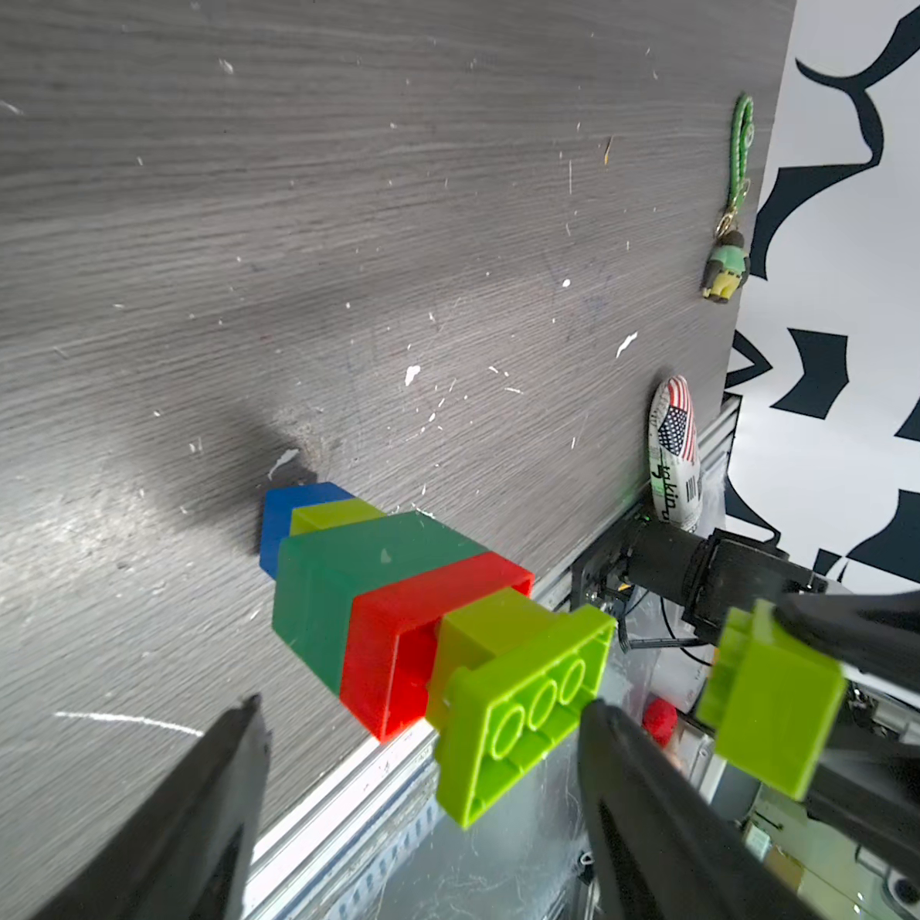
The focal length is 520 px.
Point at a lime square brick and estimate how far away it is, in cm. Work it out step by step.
Pixel: (775, 714)
Edge pixels: (742, 769), (793, 638)
Size in the image = √((793 − 742)² + (769 − 638)²) = 141 px
Real size ≈ 3.2 cm
Distance from the camera = focal length × real size ÷ size in the image = 520 × 3.2 ÷ 141 = 11.8 cm
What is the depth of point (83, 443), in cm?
15.7
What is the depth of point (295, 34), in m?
0.17
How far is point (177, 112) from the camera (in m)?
0.15
